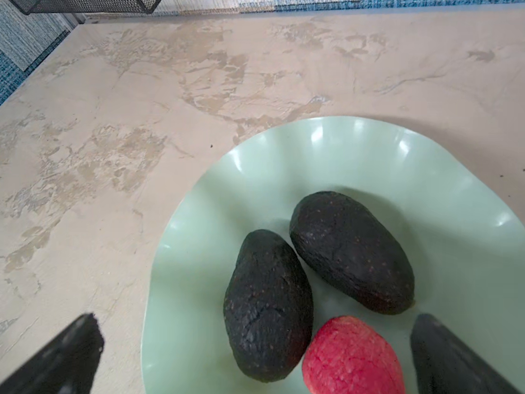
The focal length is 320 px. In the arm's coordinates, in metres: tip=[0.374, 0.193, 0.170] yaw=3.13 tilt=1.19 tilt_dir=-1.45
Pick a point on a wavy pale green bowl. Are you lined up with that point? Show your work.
Wavy pale green bowl: pixel (460, 234)
Going straight down, the gripper lands at: (313, 383)
Offset right in the picture ≈ 0.095 m
Offset up in the picture ≈ 0.062 m
Picture right, in the arm's axes = (cos(yaw), sin(yaw)) = (cos(3.13), sin(3.13)) = (-1.000, 0.012)
Picture up, in the arm's axes = (-sin(yaw), cos(yaw)) = (-0.012, -1.000)
Move = offset right · picture right + offset up · picture up = 0.095 · (-1.000, 0.012) + 0.062 · (-0.012, -1.000) = (-0.096, -0.061) m
Goal = tip + move = (0.374, 0.193) + (-0.096, -0.061) = (0.278, 0.132) m
Distance to move = √((-0.096)² + (-0.061)²) = 0.114 m
Lined up (within 0.02 m)? 0.114 ≥ 0.02, so no
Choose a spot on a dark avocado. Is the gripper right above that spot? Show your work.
Dark avocado: pixel (268, 309)
Going straight down, the gripper lands at: (313, 383)
Offset right in the picture ≈ -0.020 m
Offset up in the picture ≈ 0.034 m
Picture right, in the arm's axes = (cos(yaw), sin(yaw)) = (cos(3.13), sin(3.13)) = (-1.000, 0.012)
Picture up, in the arm's axes = (-sin(yaw), cos(yaw)) = (-0.012, -1.000)
Move = offset right · picture right + offset up · picture up = -0.020 · (-1.000, 0.012) + 0.034 · (-0.012, -1.000) = (0.020, -0.034) m
Goal = tip + move = (0.374, 0.193) + (0.020, -0.034) = (0.394, 0.159) m
Distance to move = √(0.020² + (-0.034)²) = 0.039 m
Lined up (within 0.02 m)? 0.039 ≥ 0.02, so no
